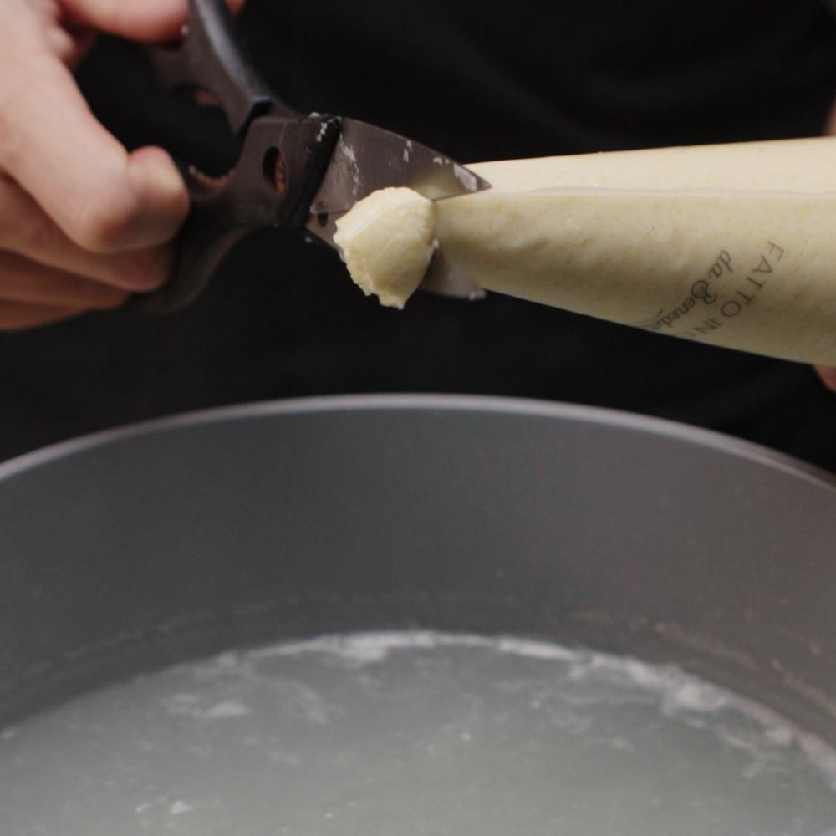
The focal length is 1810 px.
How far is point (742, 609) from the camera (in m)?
0.58
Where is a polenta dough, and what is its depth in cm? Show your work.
Location: (388, 243)
Opposite edges: (380, 303), (396, 188)
Size in the image = sqrt((396 - 380)**2 + (303 - 188)**2) = 116 px
True size ~ 3.0 cm
Depth = focal length * true size / size in the image = 1810 * 3.0 / 116 = 46.8 cm
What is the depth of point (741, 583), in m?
0.58
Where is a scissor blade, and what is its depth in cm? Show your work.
Location: (386, 168)
Opposite edges: (328, 168), (488, 183)
Size in the image = sqrt((488 - 328)**2 + (183 - 168)**2) = 161 px
True size ~ 4.3 cm
Depth = focal length * true size / size in the image = 1810 * 4.3 / 161 = 48.3 cm
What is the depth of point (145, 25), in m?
0.60
